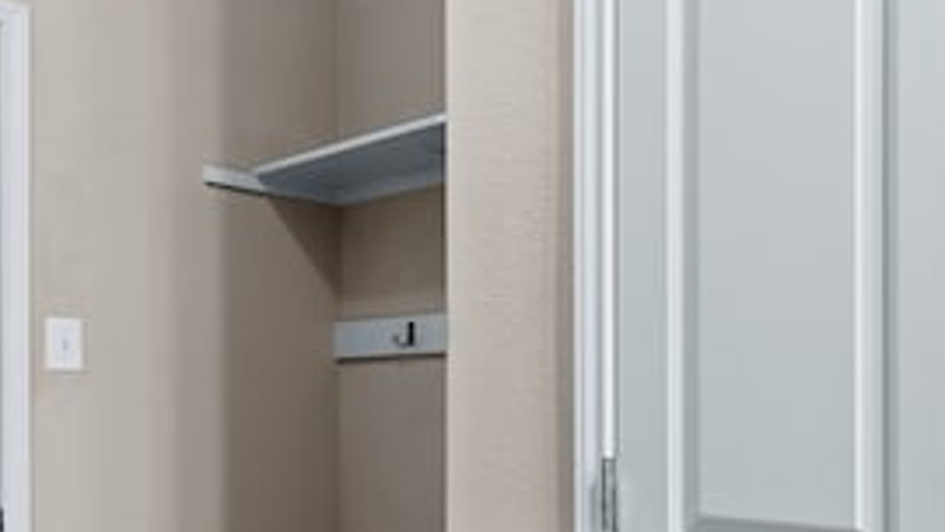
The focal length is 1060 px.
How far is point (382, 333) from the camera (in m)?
2.793
